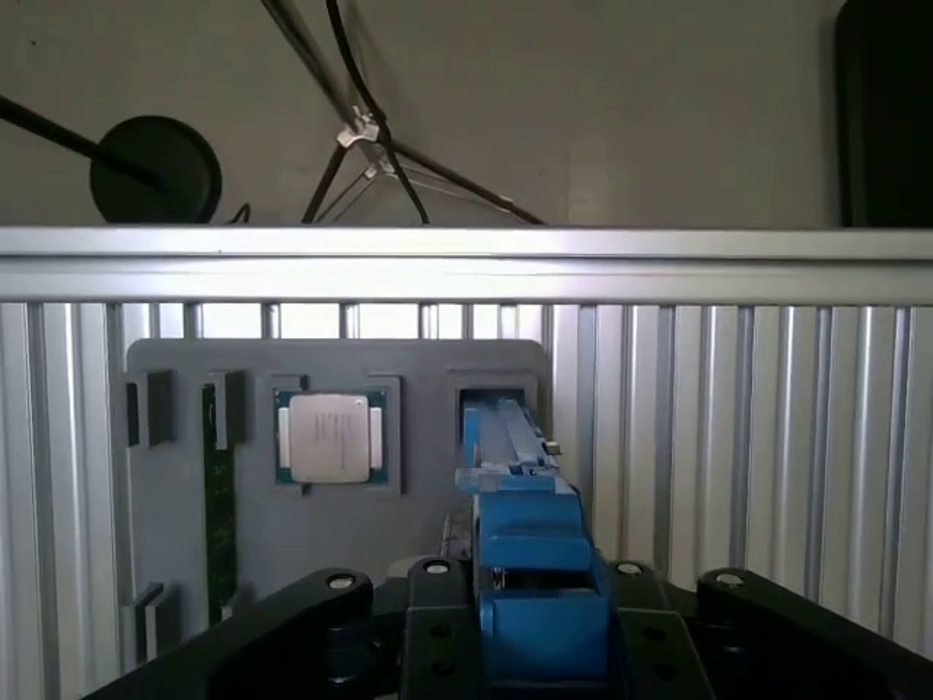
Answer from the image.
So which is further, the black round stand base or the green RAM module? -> black round stand base
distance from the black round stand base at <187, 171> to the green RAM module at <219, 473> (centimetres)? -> 99.3
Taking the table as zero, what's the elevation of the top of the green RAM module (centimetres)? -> 2.5
